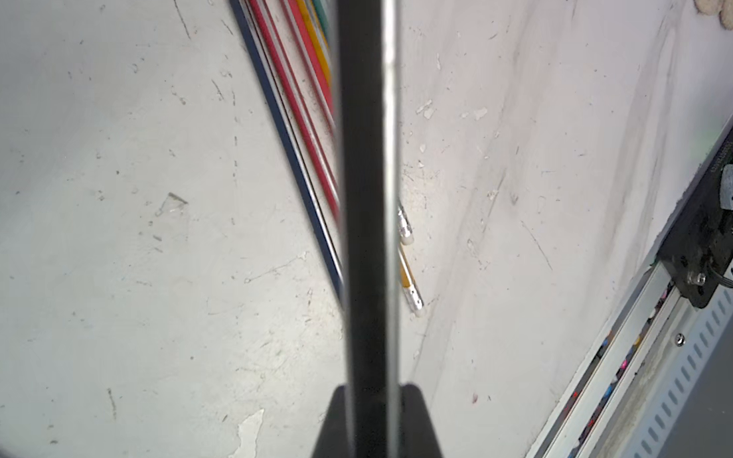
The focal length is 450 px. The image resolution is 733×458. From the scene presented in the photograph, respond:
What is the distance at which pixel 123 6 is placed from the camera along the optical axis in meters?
0.175

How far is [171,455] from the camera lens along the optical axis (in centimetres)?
21.9

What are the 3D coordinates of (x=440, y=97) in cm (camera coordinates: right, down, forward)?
(4.1, -7.0, 24.3)

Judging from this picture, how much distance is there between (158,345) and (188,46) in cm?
12.2

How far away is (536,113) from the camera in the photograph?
0.273 m

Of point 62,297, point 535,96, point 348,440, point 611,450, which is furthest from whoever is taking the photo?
point 611,450

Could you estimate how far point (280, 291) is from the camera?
225 mm

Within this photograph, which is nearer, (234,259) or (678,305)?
(234,259)

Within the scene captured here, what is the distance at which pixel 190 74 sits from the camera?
0.621ft

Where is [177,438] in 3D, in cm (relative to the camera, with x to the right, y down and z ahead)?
(-8.4, 8.5, 21.9)

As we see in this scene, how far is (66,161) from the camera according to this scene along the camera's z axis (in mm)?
179

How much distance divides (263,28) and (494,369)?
0.231 meters

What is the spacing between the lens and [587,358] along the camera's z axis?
334mm

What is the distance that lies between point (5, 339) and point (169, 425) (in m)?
0.073

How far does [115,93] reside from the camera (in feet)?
0.591

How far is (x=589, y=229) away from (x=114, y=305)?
0.935 feet

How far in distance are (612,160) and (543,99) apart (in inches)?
3.07

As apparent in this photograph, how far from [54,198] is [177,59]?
70mm

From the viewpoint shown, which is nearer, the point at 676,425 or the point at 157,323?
the point at 157,323

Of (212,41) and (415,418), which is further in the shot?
(212,41)

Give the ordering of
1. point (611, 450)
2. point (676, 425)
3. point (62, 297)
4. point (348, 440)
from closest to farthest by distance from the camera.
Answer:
point (348, 440), point (62, 297), point (611, 450), point (676, 425)

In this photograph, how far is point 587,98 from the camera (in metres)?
0.289

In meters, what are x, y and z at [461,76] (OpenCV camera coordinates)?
(0.055, -0.083, 0.246)
